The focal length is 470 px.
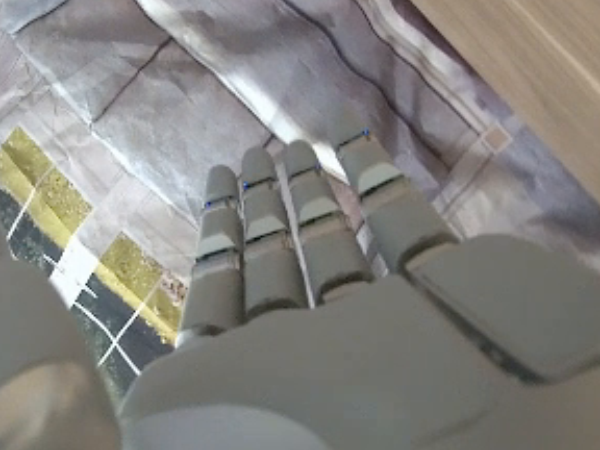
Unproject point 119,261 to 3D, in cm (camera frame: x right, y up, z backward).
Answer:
(-22.2, -4.1, -54.5)

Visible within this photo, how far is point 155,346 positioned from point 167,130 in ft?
0.808

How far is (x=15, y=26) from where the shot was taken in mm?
583

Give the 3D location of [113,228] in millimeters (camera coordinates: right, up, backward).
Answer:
(-228, -3, -540)

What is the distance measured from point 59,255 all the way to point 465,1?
0.509 metres

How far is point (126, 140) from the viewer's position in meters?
0.532

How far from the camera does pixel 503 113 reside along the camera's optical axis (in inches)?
22.06

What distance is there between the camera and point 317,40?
0.556m

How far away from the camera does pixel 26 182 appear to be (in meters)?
0.539

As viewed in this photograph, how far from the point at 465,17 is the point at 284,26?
0.200m

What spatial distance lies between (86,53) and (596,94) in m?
0.539

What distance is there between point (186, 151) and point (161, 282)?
0.495 ft

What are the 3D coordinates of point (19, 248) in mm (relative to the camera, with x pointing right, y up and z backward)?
(-361, -28, -554)

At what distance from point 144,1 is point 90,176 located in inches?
8.69

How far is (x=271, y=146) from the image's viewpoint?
0.588m

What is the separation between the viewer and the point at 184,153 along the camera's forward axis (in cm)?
55.1

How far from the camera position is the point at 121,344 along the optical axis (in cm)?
57.6

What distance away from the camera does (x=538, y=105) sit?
48.2 centimetres
